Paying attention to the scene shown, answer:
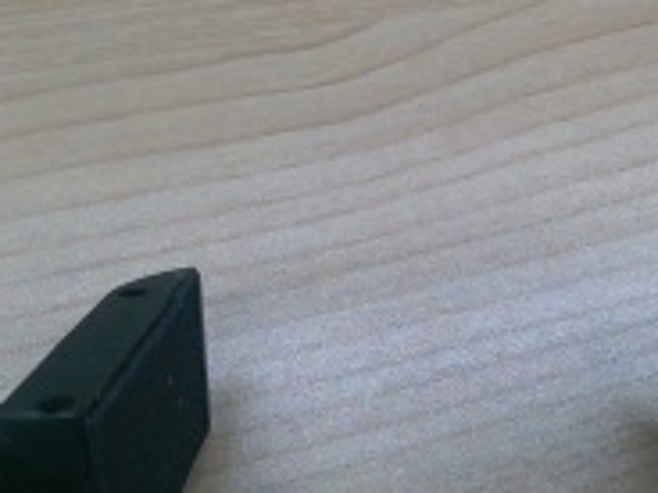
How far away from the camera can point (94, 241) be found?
0.12 m

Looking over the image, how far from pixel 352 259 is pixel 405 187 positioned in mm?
16

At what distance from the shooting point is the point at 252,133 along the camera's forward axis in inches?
5.27

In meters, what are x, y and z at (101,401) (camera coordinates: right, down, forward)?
(-0.019, 0.013, 0.067)

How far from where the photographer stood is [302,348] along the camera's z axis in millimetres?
113

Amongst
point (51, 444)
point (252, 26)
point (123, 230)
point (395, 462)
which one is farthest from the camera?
point (252, 26)

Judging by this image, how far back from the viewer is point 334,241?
0.12 metres

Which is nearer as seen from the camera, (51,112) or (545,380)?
(545,380)

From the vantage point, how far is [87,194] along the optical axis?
128 millimetres

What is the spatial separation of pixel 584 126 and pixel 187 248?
0.07m

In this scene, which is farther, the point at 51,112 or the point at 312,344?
the point at 51,112

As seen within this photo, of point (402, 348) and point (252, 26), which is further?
point (252, 26)

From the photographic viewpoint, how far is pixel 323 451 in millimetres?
104

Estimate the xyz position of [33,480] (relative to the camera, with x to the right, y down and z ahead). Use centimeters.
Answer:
(-2.4, 1.9, 6.4)

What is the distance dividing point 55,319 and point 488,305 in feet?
0.21

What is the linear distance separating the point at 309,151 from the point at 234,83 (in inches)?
0.80

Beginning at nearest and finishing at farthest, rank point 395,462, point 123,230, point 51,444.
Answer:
point 51,444, point 395,462, point 123,230

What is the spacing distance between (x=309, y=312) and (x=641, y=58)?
0.08m

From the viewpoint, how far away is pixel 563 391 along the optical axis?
0.354 feet

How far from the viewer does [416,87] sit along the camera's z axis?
5.46 inches

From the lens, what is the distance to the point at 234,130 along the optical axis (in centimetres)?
13.5

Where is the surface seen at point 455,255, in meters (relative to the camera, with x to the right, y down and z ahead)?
(0.020, 0.001, 0.120)
